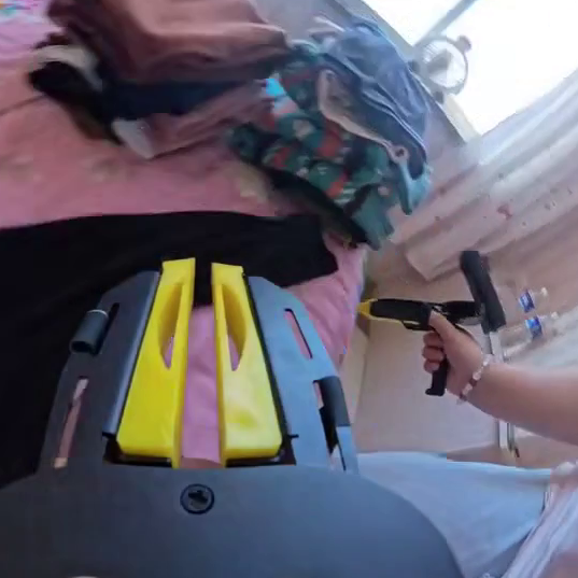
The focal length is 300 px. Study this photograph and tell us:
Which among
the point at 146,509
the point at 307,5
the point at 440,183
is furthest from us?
the point at 440,183

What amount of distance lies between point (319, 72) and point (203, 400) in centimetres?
45.5

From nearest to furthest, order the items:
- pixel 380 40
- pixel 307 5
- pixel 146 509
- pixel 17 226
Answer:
pixel 146 509 < pixel 17 226 < pixel 380 40 < pixel 307 5

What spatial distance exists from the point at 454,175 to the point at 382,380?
102.2cm

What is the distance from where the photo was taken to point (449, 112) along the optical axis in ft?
3.78

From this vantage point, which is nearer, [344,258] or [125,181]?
[125,181]

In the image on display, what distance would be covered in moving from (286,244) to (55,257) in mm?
312

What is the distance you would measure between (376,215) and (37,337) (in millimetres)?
489

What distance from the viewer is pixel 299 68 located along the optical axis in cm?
38.1

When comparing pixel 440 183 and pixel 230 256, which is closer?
pixel 230 256

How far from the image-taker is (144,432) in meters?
0.06

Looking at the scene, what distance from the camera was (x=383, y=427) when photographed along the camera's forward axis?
1354 millimetres

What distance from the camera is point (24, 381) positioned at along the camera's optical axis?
15.8 centimetres

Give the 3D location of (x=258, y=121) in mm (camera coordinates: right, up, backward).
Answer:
(-36, 258, -424)

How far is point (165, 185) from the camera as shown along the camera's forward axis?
0.35 metres

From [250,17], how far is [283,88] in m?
0.12

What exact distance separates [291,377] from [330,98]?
438 millimetres

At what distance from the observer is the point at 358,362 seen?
5.316ft

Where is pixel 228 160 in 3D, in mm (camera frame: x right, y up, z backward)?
(-91, 207, -455)

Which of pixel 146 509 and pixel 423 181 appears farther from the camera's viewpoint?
pixel 423 181

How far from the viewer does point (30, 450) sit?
143 mm

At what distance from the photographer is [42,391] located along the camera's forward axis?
0.17m

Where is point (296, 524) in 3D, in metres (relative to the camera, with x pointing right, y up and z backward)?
(0.004, -0.043, -0.047)
